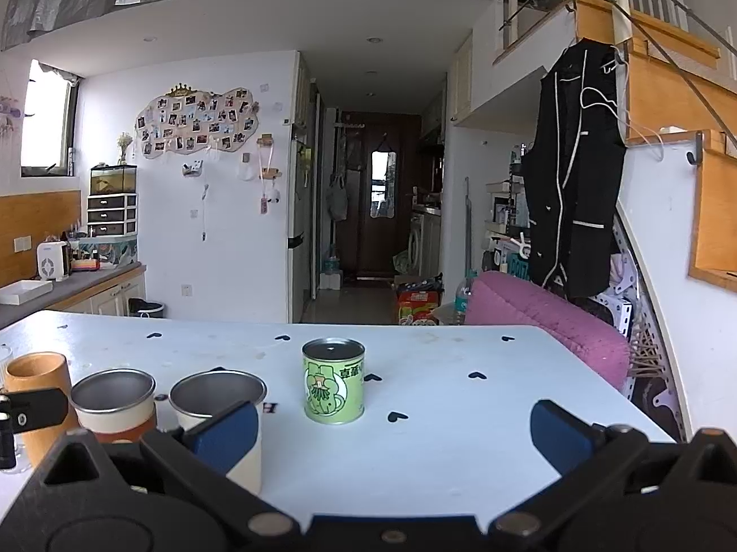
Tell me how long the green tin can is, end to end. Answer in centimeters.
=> 10.6 cm
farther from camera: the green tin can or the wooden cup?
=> the green tin can
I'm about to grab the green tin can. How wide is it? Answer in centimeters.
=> 6.8 cm
